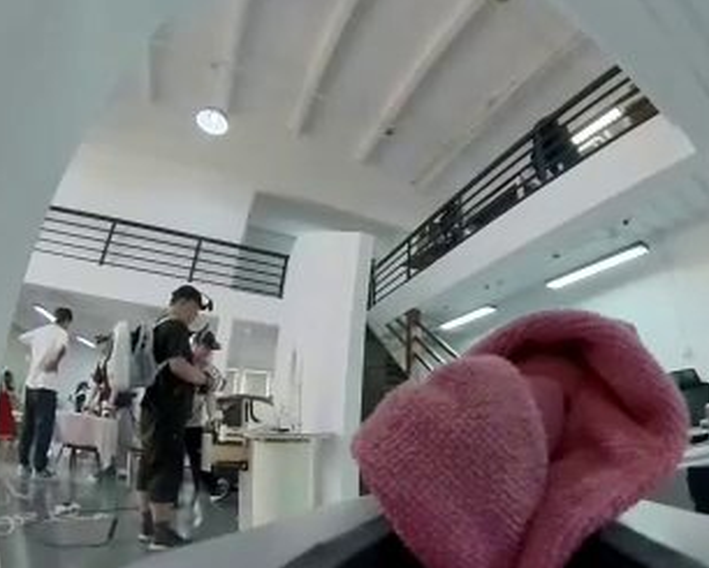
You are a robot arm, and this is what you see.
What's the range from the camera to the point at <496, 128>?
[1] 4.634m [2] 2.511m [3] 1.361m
[1] 4.634m
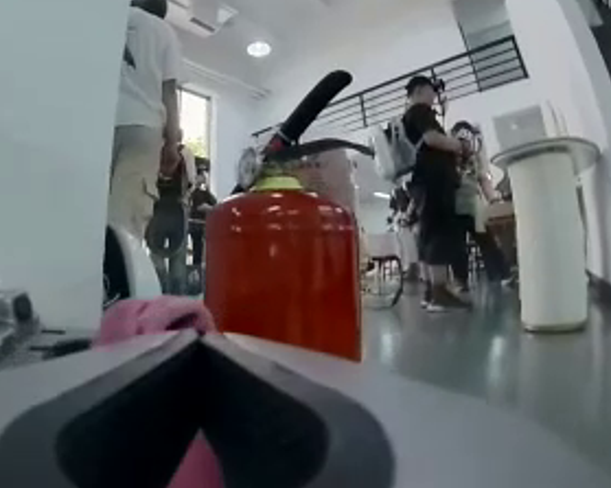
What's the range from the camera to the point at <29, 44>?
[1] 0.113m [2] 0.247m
[2] 0.247m
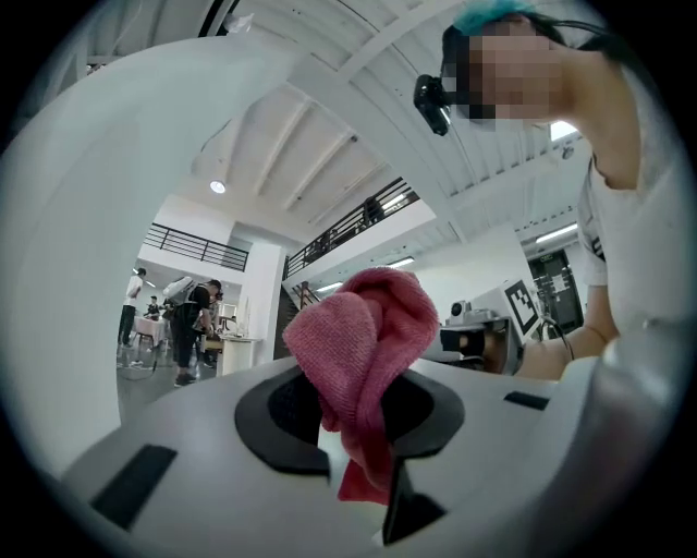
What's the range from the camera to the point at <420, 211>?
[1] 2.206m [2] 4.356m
[1] 2.206m
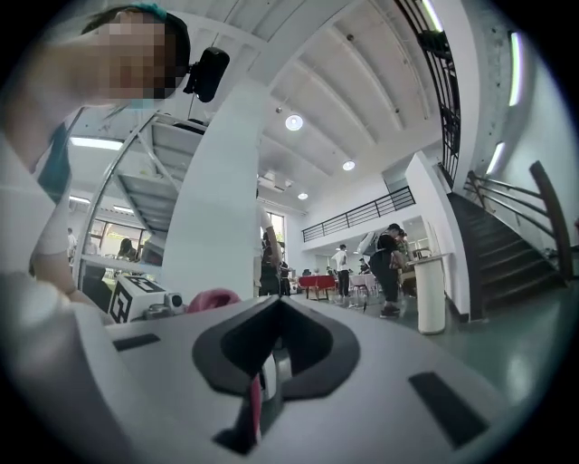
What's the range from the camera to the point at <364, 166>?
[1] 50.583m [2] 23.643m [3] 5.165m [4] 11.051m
[3] 5.165m
